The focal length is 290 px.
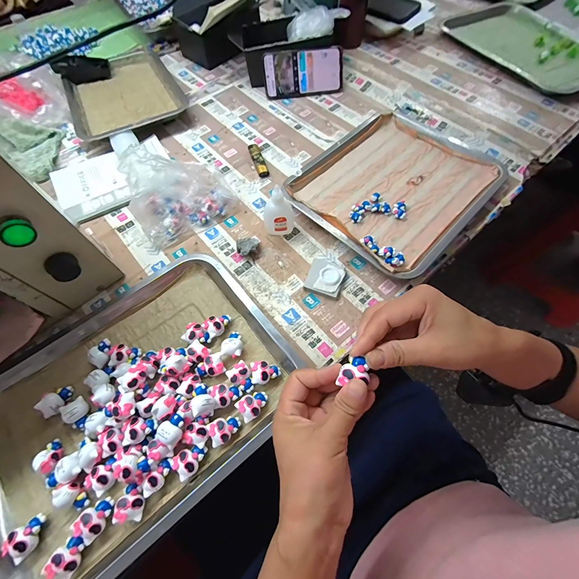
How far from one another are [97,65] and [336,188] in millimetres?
594

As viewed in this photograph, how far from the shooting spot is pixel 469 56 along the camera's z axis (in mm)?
596

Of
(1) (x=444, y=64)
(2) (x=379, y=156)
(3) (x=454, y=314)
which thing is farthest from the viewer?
(1) (x=444, y=64)

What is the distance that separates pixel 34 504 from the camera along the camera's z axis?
29.9cm

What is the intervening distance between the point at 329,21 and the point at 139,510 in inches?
31.18

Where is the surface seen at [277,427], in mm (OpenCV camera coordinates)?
(-10, 118, 246)

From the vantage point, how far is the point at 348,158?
0.526 meters

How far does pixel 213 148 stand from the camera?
0.545 metres

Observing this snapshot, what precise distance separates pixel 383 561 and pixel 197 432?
0.237m

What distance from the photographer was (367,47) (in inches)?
25.29

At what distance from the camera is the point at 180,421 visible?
0.998 ft

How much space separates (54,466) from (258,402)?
0.218m

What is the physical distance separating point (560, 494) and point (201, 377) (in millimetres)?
1145

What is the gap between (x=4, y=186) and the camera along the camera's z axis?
256mm

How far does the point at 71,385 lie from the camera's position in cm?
34.8

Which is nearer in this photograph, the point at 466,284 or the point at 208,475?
the point at 208,475

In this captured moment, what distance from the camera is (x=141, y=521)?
285 mm

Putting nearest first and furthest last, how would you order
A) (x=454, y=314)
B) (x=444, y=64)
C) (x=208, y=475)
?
(x=454, y=314), (x=208, y=475), (x=444, y=64)

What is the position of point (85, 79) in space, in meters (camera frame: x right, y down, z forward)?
(-0.445, -0.458, 0.625)

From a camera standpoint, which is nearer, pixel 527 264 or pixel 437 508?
pixel 437 508

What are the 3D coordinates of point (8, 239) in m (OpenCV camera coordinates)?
(-0.267, -0.047, 0.272)

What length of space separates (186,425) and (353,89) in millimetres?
694

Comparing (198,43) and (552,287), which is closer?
(198,43)
